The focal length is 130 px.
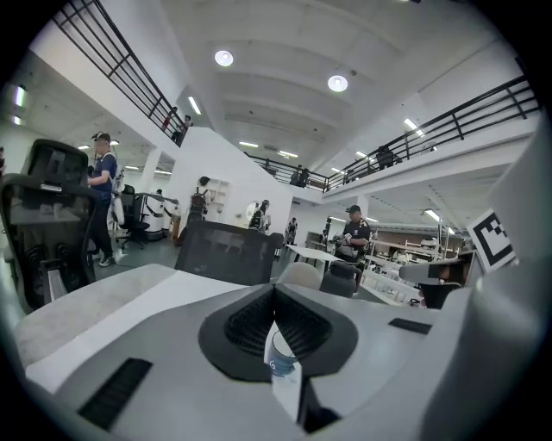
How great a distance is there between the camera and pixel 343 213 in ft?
19.430

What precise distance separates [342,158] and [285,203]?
4517 millimetres

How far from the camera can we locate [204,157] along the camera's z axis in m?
3.379

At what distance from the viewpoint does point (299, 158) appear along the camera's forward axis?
7.677m

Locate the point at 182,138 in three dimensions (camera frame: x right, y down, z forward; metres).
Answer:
(-3.133, -2.847, 3.477)

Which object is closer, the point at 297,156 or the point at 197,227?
the point at 197,227

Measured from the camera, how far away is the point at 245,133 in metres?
6.393

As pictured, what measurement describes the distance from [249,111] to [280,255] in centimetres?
637.1

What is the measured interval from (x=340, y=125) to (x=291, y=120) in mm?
2207

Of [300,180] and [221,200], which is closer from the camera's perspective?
[221,200]

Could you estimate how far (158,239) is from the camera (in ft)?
8.136

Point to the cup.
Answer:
(281, 363)

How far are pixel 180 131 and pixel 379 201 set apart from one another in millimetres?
7065

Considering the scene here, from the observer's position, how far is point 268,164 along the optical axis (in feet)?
17.641

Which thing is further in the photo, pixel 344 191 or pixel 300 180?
pixel 300 180

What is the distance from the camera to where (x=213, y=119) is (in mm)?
4715

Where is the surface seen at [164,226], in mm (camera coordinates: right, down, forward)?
(-2841, 158, 2797)

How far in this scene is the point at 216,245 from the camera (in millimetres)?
598
